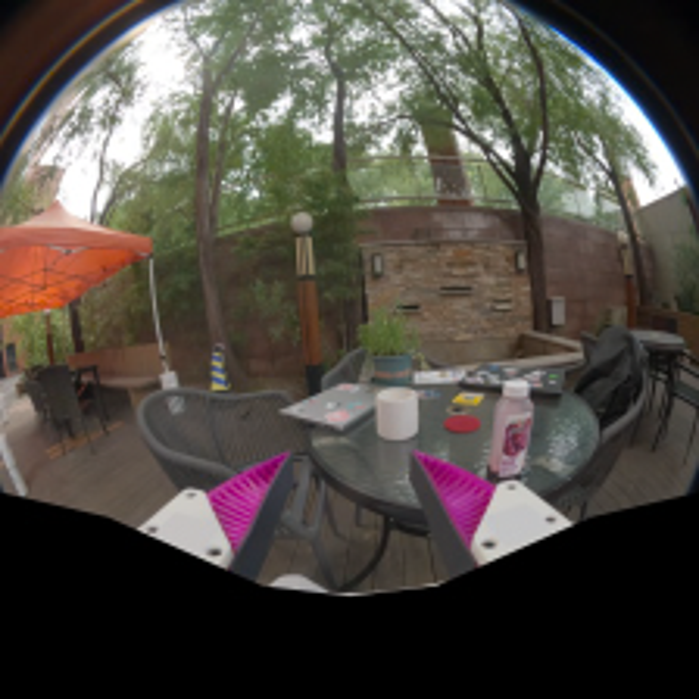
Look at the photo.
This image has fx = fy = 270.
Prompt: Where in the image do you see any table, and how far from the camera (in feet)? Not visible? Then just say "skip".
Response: <369, 466>, 1.5 feet

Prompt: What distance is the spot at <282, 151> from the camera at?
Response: around 9.4 feet

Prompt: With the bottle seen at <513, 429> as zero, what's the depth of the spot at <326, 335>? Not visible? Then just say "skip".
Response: around 9.9 feet

